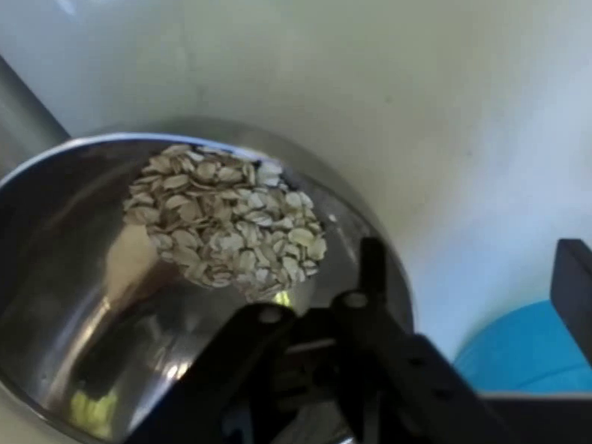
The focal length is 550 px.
The camera is separated from the blue round dish at (522, 349) by 0.19 meters.
The camera sees the silver bowl at (20, 291) at a depth of 0.18 meters.
Pixel (115, 80) appears at a camera distance of 0.18 meters.
